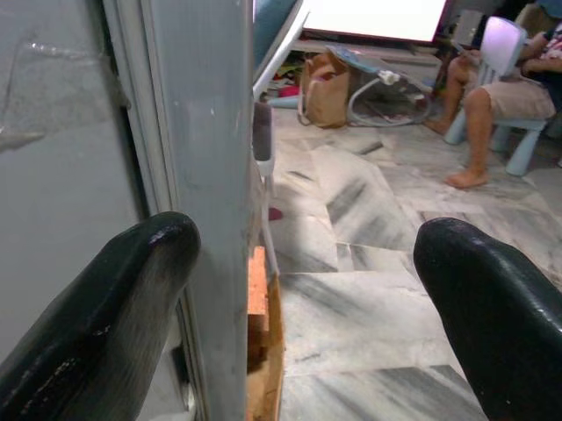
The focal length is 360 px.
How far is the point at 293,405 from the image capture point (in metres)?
0.82

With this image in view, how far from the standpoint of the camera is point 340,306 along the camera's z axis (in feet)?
3.38

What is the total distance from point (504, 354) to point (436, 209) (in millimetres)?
1498

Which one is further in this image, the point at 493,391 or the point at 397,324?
the point at 397,324

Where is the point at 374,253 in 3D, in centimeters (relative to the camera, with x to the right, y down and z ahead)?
(30.7, 14.5, 120.8)

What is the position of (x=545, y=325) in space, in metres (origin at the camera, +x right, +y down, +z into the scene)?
(0.045, 0.020, 0.061)

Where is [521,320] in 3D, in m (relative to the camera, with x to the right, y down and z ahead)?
(0.042, 0.020, 0.063)

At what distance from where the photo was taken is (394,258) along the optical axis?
1199mm

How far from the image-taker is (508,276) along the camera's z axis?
7.0 cm

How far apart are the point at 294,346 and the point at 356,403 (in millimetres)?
197

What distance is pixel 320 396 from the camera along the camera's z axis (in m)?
0.84

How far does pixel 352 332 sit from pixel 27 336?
0.99 m

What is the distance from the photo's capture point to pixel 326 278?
1.10 metres

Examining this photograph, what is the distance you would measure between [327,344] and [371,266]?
0.33 metres

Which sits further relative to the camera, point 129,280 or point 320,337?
point 320,337

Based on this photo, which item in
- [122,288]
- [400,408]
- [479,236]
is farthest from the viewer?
[400,408]

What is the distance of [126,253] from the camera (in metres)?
0.07

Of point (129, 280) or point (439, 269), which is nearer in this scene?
point (129, 280)

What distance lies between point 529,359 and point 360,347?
0.96 meters

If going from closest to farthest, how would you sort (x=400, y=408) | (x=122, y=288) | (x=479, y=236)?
1. (x=122, y=288)
2. (x=479, y=236)
3. (x=400, y=408)

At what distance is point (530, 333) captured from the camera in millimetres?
61

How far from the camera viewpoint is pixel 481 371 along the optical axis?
73 mm

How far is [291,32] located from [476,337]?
708 mm
